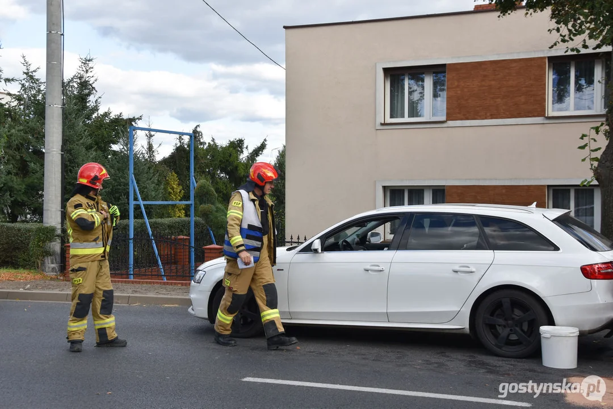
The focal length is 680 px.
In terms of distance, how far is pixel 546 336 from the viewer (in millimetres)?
6191

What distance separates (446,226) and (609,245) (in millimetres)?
1659

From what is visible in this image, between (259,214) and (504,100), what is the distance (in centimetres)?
834

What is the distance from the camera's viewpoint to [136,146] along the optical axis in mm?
23297

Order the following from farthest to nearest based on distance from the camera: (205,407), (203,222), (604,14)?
(203,222), (604,14), (205,407)

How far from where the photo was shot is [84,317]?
279 inches

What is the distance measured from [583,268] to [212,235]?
35.6 ft

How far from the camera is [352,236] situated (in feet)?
25.0

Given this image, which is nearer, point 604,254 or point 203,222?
point 604,254

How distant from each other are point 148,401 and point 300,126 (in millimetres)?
10555

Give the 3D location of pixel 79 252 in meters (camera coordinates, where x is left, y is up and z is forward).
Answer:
(2.35, -0.50, 7.01)

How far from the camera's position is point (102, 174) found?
7125 mm

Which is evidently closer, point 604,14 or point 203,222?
point 604,14

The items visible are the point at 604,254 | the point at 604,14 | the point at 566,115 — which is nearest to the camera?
the point at 604,254

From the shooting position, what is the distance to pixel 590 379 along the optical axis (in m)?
5.94

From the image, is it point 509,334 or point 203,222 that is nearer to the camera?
point 509,334

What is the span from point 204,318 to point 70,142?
1491cm

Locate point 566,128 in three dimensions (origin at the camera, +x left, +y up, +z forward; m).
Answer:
(-5.15, 1.52, 13.42)

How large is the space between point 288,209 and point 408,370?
9.34m

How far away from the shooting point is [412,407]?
5.18 m

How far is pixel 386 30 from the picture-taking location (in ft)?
47.9

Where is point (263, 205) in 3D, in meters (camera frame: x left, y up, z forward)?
(0.46, -0.01, 7.29)

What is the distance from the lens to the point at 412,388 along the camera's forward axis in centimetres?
569
